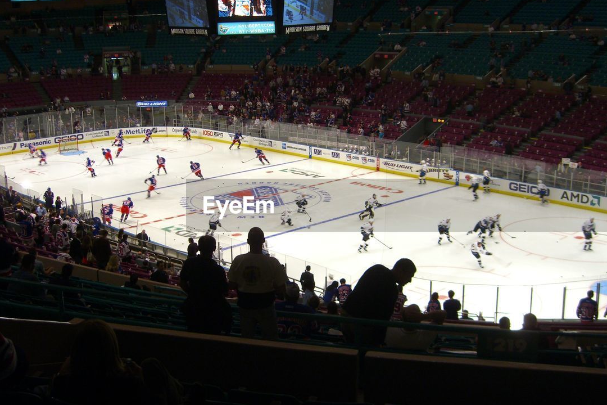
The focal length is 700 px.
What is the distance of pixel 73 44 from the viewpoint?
2072 inches

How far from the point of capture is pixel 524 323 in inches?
305

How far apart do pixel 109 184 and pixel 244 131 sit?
11857 mm

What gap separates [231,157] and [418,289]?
2140cm

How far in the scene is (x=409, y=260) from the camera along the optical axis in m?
6.05

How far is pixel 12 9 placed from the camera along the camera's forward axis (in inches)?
2048

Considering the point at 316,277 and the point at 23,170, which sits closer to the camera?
the point at 316,277

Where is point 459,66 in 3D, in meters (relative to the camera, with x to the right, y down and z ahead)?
(9.20, -8.01, 41.50)

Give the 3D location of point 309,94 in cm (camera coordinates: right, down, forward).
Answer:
(37, -683, 4447)

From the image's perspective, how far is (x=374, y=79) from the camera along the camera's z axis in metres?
43.7

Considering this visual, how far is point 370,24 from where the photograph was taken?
50.0 meters

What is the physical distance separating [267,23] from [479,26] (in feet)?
79.7

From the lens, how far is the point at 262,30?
24.1m

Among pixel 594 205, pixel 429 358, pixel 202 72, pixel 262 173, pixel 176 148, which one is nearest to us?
pixel 429 358

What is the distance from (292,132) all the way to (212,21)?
50.4ft

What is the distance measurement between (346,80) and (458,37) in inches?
299

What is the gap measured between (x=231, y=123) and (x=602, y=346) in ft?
119

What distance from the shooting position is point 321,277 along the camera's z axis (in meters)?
18.7

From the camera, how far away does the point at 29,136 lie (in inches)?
1550

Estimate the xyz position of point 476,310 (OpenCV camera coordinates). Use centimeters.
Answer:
(427, 265, 1728)

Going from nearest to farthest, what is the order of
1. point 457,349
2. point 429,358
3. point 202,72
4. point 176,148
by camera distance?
point 429,358 < point 457,349 < point 176,148 < point 202,72

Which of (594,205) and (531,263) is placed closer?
(531,263)

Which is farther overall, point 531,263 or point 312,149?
point 312,149
